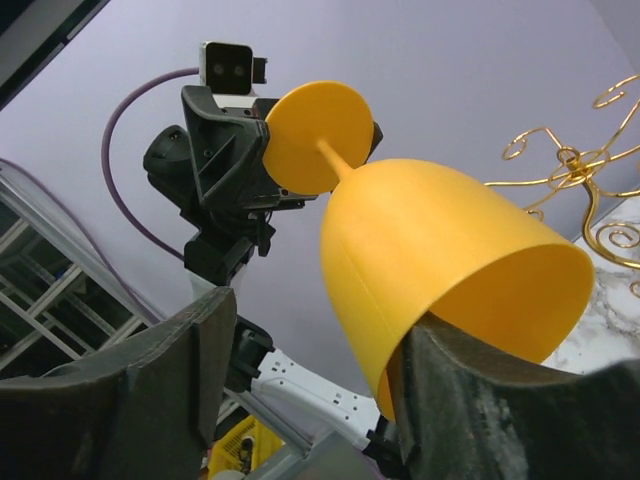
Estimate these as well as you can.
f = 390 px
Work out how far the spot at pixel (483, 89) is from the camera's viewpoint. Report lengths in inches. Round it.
~30 in
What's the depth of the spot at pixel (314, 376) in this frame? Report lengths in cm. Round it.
~60 cm
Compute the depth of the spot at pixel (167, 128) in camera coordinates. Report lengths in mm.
~378 mm
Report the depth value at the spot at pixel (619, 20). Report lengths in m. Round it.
~0.73 m
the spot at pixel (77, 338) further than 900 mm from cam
Yep
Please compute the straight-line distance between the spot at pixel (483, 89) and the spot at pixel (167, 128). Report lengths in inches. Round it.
~25 in
